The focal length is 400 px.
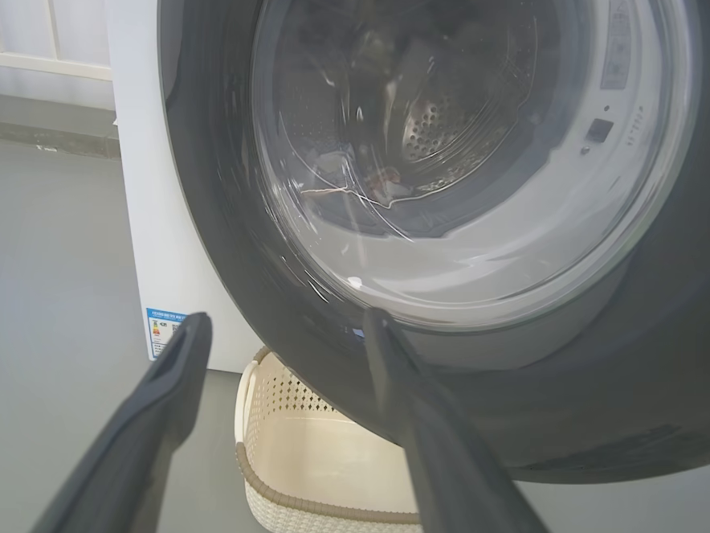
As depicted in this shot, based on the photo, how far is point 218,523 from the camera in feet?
1.473

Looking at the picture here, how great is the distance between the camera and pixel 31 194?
0.875 meters

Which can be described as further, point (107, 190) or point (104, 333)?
point (107, 190)

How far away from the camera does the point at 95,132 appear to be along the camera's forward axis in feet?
3.168

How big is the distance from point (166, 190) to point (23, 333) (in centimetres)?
42.4

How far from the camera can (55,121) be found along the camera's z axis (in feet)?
3.205

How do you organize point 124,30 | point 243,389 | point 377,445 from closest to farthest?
point 124,30, point 243,389, point 377,445

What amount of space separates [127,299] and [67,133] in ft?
2.058

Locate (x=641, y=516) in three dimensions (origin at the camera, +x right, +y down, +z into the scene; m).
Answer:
(0.390, 0.342, 0.587)

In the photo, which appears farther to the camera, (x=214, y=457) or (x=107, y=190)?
(x=107, y=190)

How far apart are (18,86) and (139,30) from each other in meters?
1.064

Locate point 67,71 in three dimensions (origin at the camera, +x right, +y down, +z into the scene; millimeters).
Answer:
(-790, -541, 952)

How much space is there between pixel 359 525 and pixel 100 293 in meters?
0.594

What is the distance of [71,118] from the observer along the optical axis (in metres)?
0.998

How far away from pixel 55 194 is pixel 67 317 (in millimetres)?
468

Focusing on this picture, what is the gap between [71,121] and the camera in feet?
3.233

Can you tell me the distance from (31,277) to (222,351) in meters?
0.449

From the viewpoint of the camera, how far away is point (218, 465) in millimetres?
502

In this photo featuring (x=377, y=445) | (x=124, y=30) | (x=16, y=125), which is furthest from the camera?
(x=16, y=125)

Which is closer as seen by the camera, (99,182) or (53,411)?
(53,411)

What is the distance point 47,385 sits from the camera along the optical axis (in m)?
0.518

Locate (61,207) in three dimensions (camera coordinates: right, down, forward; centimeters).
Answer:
(-71.1, -14.3, 85.7)

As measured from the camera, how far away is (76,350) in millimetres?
576
